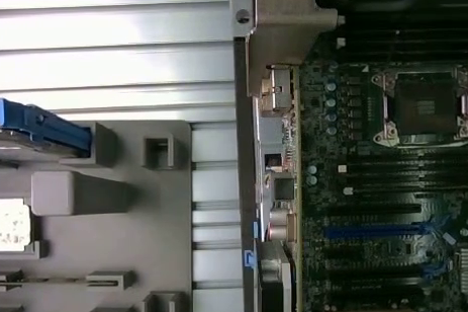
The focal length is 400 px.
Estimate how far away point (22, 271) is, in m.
0.39
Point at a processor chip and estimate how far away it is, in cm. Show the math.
Location: (8, 221)
Opposite edges: (7, 199), (7, 251)
Size in pixels = 251 - 199 = 52 px
True size ≈ 5.0 cm
Distance = focal length * true size / size in pixels = 400 * 5.0 / 52 = 38.5 cm
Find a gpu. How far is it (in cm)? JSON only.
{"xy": [276, 308], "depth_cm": 13.9}
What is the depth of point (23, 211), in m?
0.38
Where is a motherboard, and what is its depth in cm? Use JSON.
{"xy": [409, 185], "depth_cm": 38.0}
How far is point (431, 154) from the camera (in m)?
0.38
